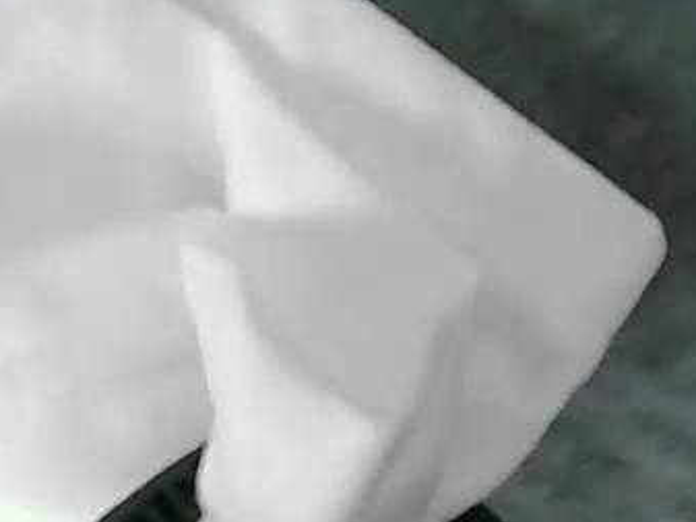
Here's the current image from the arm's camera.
depth from camera for the surface at (604, 442)
(in inches) Tell me briefly. In camera coordinates, the surface at (604, 442) has a depth of 5.0 inches.
In the actual world, the surface at (604, 442) is how far from the surface at (182, 504) in inches? Tell me briefly. The surface at (604, 442) and the surface at (182, 504) sit about 2.3 inches from each other.
I'm wondering how far the surface at (496, 62) is from the surface at (628, 461). (in inches) Tell me briefly. The 3D distance between the surface at (628, 461) and the surface at (496, 62) comes to 2.2 inches.
What is the depth value of the surface at (496, 62) in inches? Tell me briefly. The camera sees the surface at (496, 62) at a depth of 4.8 inches.
Please report the distance between the lens and the surface at (692, 403). (in inches) Tell me briefly. The range from the camera to the surface at (692, 403) is 4.8 inches.
